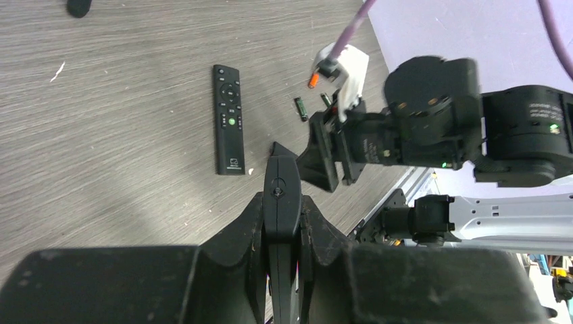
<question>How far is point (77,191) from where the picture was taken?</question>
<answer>28.1 cm</answer>
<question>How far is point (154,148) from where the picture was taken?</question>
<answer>33.5 cm</answer>
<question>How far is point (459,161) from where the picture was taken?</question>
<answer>27.0 cm</answer>
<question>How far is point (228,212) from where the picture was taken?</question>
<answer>38.4 cm</answer>
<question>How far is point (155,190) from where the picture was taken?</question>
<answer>32.8 cm</answer>
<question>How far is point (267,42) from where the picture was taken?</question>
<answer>48.0 cm</answer>
